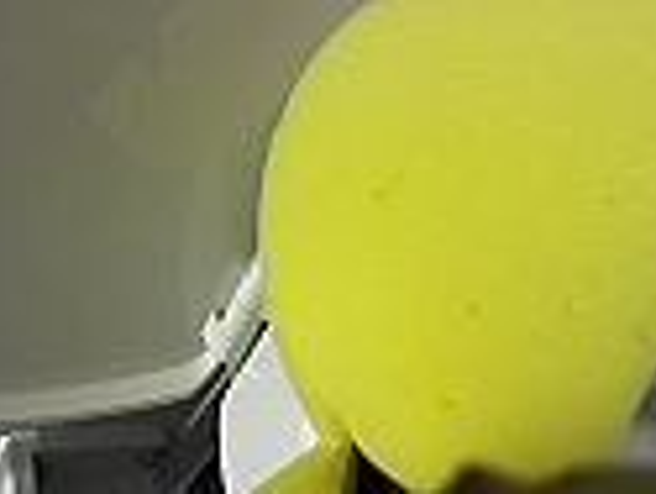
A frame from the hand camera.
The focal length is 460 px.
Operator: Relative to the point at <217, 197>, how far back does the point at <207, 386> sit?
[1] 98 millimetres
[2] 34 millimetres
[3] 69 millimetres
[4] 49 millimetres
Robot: [4]
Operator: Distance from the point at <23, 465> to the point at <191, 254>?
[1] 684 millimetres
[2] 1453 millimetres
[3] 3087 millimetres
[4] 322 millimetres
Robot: [1]
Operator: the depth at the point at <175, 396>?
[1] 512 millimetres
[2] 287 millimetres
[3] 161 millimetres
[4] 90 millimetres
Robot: [2]
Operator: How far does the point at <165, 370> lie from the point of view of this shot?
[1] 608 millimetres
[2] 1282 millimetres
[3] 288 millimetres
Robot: [3]
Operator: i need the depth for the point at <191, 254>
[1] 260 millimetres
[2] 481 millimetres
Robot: [1]
